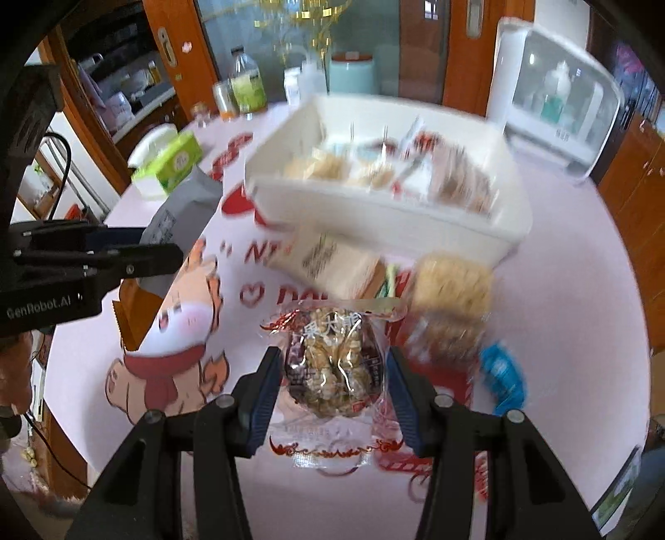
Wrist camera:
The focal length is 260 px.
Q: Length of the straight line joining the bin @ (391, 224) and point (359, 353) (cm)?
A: Estimated: 17 centimetres.
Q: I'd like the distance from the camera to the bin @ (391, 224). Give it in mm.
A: Looks like 241 millimetres.
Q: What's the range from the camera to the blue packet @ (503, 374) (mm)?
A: Depth: 186 millimetres.
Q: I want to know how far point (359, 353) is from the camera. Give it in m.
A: 0.10 metres or so.
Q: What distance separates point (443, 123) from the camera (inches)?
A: Close to 12 inches.
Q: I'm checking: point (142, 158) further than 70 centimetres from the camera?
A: no
